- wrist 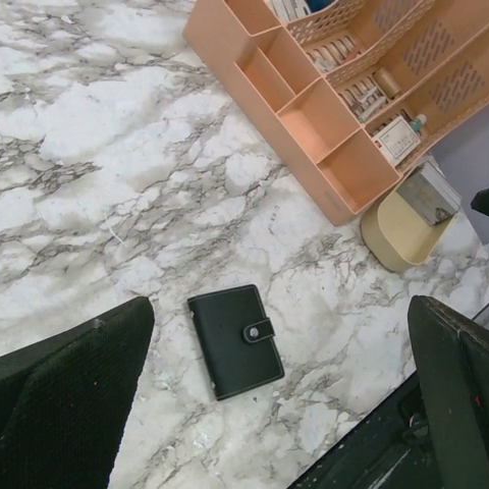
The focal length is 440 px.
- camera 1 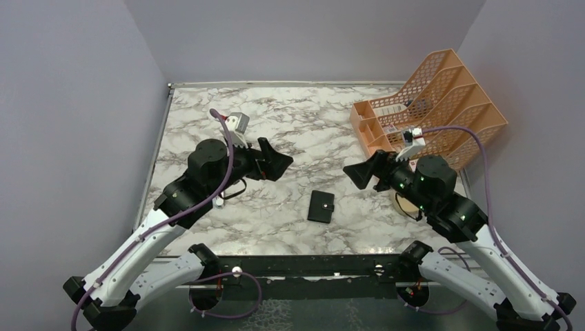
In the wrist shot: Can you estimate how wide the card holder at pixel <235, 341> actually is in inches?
about 3.0 in
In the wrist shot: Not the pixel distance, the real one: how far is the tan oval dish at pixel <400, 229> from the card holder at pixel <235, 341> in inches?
about 12.8 in
